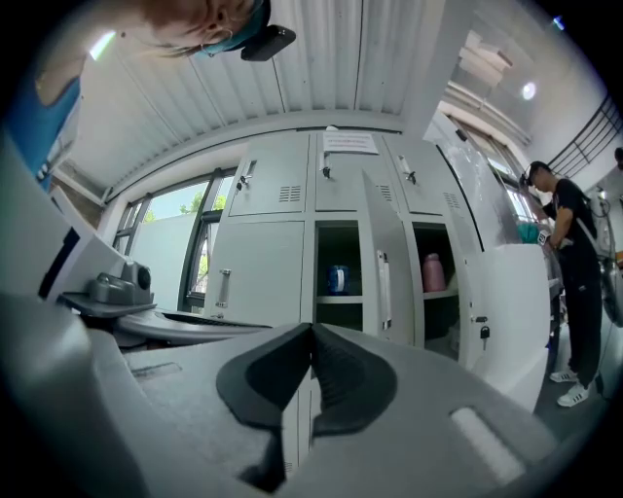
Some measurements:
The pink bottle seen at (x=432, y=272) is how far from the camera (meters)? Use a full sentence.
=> From where the picture was taken, the pink bottle seen at (x=432, y=272) is about 0.409 meters away.
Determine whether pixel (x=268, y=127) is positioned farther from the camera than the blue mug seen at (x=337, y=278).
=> yes
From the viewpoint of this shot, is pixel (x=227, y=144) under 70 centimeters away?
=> no
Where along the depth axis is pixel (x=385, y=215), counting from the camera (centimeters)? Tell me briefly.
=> Pixel (x=385, y=215) lies at roughly 26.9 centimeters from the camera.
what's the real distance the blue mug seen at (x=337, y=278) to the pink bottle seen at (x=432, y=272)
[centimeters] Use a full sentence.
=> The estimated distance from the pink bottle seen at (x=432, y=272) to the blue mug seen at (x=337, y=278) is 32.9 centimeters.
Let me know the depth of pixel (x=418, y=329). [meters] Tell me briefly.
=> The distance from the camera to pixel (x=418, y=329) is 0.297 meters.
